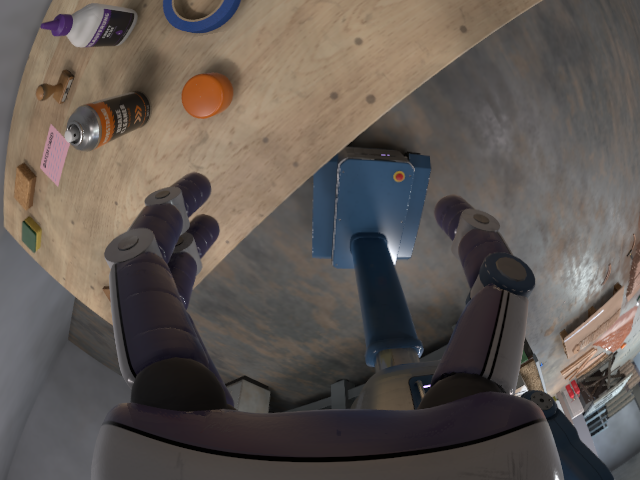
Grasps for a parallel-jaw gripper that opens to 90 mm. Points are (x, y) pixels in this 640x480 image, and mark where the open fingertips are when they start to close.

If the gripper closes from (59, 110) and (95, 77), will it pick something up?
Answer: No

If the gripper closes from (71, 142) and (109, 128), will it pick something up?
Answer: Yes

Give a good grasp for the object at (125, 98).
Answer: [[81, 101], [90, 157]]

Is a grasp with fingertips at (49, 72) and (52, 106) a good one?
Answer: Yes

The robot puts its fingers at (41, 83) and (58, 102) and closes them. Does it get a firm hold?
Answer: Yes

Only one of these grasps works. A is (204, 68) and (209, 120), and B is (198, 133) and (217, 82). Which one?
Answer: A

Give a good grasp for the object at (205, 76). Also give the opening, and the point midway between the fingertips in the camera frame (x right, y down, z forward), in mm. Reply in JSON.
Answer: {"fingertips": [[205, 67], [215, 121]], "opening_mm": 84, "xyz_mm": [-156, -207, 333]}

